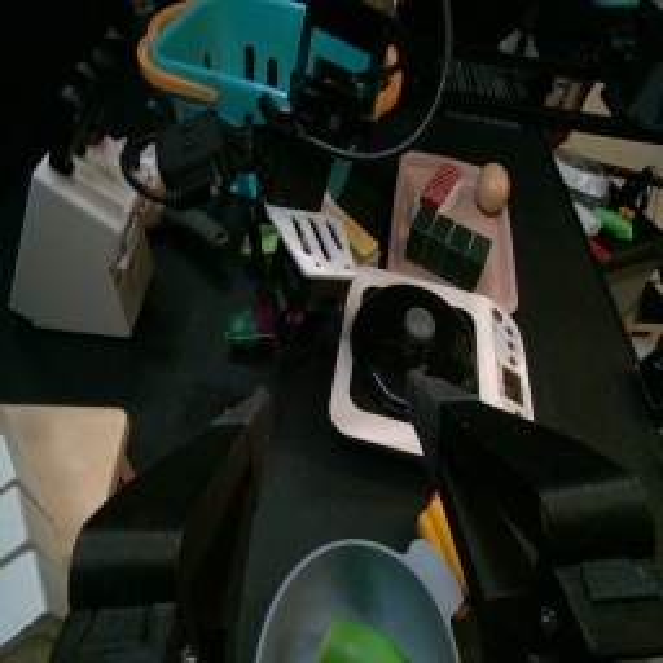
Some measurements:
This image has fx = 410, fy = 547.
The spot at pixel (376, 516) — depth? Answer in cm. No need to be exact. Tell me briefly. Answer: Roughly 32 centimetres from the viewpoint.
In this picture, how far from the camera is the spot at pixel (415, 490)? Answer in cm. No need to be exact. Tell me briefly. Answer: Depth: 34 centimetres.
What depth would a depth sensor at the camera report for the grey bowl near (361, 609)? Answer in cm. No need to be exact. Answer in a sentence. Answer: It's 28 centimetres away.
The spot at pixel (633, 521) — depth? Answer in cm. No need to be exact. Tell me briefly. Answer: Depth: 7 centimetres.
camera distance: the spot at pixel (53, 389) less than the spot at pixel (584, 185)? Answer: Yes.
